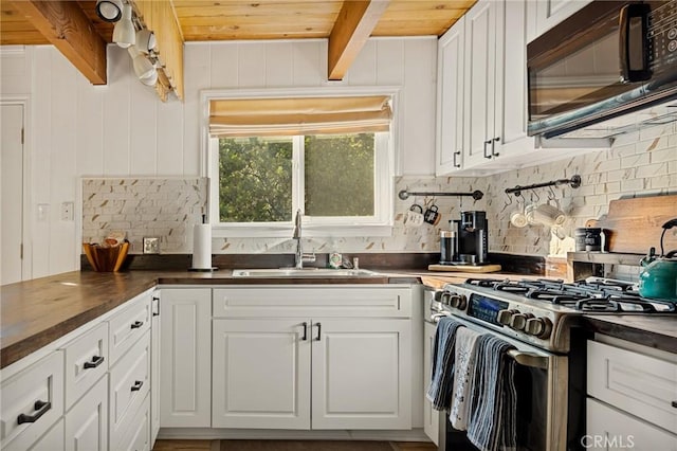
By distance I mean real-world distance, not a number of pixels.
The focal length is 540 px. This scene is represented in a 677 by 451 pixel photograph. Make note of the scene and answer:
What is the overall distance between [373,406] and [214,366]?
841 mm

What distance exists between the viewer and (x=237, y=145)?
11.3ft

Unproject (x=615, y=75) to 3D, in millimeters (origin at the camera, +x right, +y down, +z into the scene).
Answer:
(807, -437, 1578)

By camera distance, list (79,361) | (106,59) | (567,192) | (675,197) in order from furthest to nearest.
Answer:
(106,59), (567,192), (675,197), (79,361)

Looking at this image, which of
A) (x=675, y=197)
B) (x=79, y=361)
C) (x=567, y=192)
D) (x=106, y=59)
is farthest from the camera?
(x=106, y=59)

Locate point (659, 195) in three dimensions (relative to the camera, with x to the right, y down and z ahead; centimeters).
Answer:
(116, -11, 195)

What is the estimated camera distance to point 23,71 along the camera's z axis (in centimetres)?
330

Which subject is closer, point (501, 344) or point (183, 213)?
point (501, 344)

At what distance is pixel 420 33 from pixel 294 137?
1005 millimetres

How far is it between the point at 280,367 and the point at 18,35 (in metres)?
2.45

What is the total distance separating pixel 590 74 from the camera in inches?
67.4

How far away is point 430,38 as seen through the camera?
3.37m

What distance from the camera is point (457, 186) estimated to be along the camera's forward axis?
3414 millimetres

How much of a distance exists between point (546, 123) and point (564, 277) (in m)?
0.90

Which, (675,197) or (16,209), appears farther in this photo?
(16,209)

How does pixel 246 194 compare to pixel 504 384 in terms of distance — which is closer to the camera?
pixel 504 384

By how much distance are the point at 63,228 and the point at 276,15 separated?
1.81 metres

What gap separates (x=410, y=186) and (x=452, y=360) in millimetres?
1529

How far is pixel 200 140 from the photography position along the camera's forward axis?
335cm

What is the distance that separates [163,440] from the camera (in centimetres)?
281

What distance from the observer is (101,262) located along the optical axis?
3166 millimetres

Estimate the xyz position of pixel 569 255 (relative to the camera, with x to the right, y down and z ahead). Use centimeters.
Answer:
(100, 13, 235)

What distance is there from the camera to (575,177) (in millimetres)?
2459
